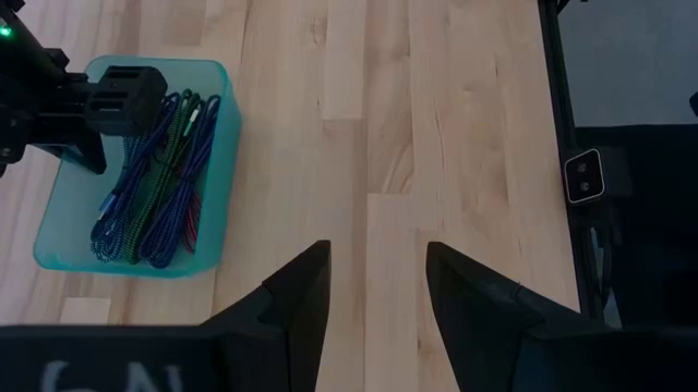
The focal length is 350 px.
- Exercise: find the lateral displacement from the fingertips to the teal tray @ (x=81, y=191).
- Left by 26.4 centimeters.
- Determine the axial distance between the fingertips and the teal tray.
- 21.2 centimeters.
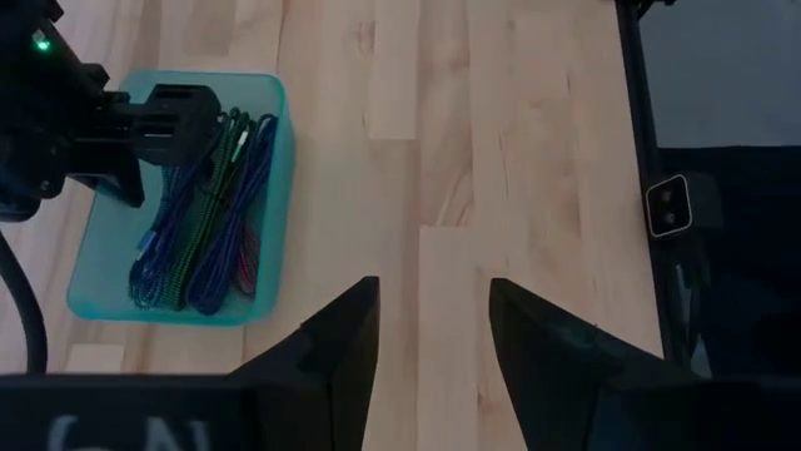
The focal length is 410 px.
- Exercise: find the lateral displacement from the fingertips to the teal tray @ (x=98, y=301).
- Left by 25.2 centimeters.
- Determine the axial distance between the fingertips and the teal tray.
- 18.2 centimeters.
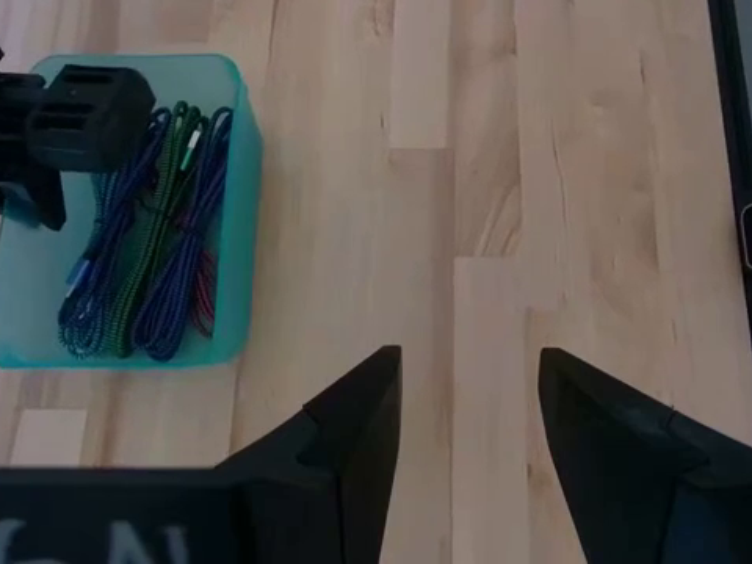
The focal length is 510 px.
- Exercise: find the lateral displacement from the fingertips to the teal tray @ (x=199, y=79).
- Left by 16.5 centimeters.
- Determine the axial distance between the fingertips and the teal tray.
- 26.3 centimeters.
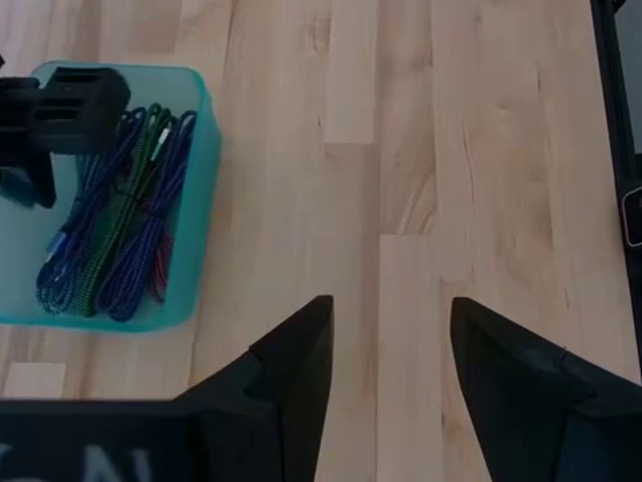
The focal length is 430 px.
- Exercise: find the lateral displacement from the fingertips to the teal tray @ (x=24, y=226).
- Left by 27.3 centimeters.
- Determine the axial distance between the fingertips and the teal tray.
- 22.3 centimeters.
